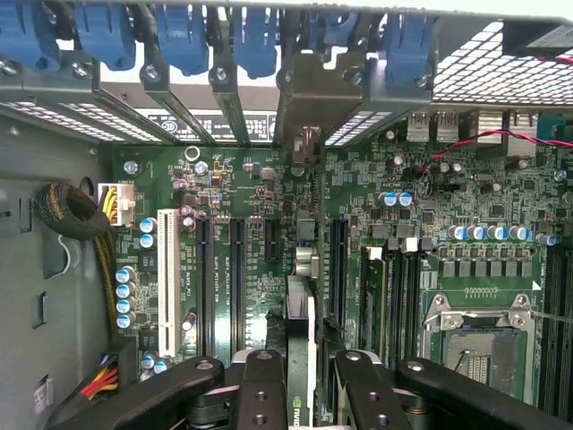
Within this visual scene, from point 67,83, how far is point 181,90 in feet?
0.105

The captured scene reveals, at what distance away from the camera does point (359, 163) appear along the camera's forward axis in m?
0.219

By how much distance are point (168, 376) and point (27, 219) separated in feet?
0.334

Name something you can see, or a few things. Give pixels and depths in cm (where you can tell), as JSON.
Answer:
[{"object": "silver processor socket", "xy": [480, 344], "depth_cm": 22.7}, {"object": "gpu", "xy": [300, 309]}]

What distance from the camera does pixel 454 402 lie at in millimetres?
86

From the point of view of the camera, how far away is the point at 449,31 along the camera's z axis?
10.4 centimetres

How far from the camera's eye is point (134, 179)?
211 millimetres

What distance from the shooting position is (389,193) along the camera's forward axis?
216mm

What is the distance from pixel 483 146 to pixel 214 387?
0.193 m

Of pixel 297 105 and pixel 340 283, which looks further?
pixel 340 283

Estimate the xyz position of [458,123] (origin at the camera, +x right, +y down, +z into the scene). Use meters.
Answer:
(0.102, -0.057, 0.206)

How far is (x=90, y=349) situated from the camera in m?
0.197

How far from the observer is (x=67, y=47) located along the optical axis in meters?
0.100

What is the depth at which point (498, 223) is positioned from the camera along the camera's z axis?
0.741ft

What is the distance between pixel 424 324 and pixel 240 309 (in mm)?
118

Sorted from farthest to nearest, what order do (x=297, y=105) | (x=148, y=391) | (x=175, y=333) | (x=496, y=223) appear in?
(x=496, y=223) > (x=175, y=333) > (x=297, y=105) > (x=148, y=391)

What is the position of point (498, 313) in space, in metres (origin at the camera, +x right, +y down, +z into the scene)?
(0.137, 0.061, 0.225)

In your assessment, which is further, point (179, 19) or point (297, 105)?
point (297, 105)
